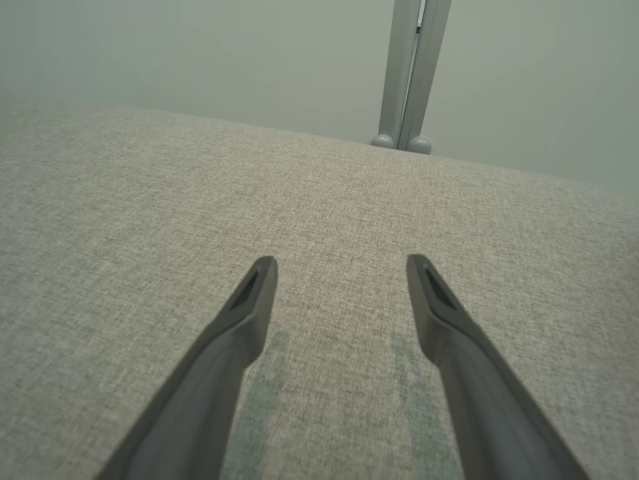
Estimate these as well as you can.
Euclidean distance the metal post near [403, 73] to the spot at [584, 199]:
335 mm.
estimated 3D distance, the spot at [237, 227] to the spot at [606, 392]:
166 mm.
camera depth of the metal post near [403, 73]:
463 mm.
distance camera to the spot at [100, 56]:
548 mm.
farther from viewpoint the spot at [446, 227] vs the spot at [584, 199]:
The spot at [584, 199].
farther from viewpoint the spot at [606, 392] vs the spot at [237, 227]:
The spot at [237, 227].
